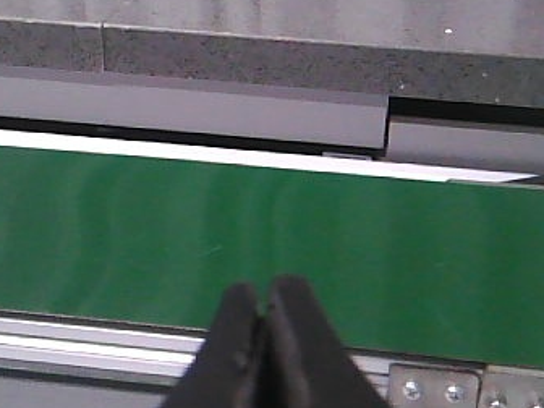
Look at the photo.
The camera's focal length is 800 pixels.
Distance from camera to the spot at x=203, y=348: does it exceed 200mm?
[A] Yes
[B] No
Answer: [B] No
Less than 450mm from the camera: is that where the spot at x=209, y=117 is?
[A] Yes
[B] No
Answer: [B] No
Quick one: depth of the spot at x=425, y=49?
[A] 1013mm
[B] 188mm
[C] 578mm
[D] 329mm
Answer: [C] 578mm
Where along the depth axis is the spot at x=2, y=348, counting from the camera?
[A] 206mm
[B] 331mm
[C] 532mm
Answer: [B] 331mm
